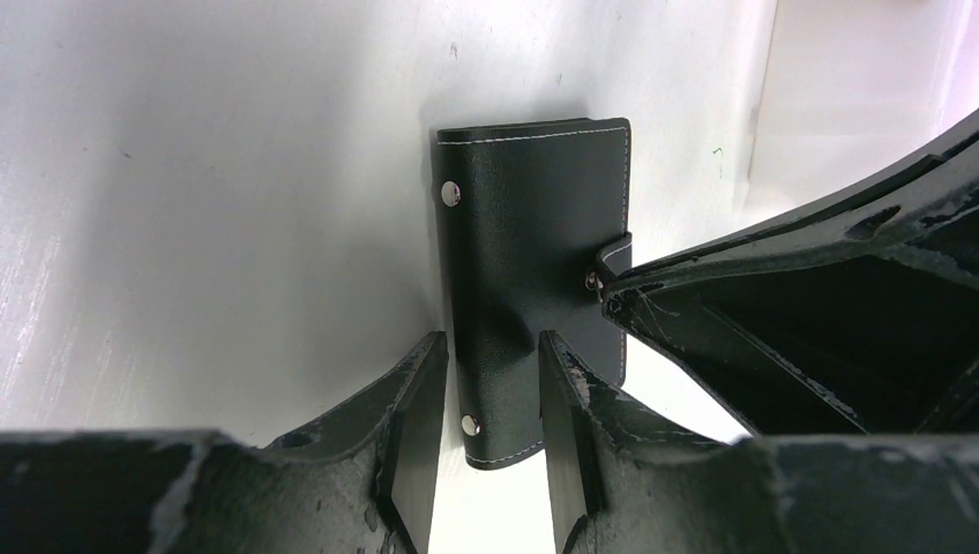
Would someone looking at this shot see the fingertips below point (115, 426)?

No.

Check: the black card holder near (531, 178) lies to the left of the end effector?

No.

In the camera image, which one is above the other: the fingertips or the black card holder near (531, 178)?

The black card holder near (531, 178).

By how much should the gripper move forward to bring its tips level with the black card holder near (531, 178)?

Around 1.3 in.

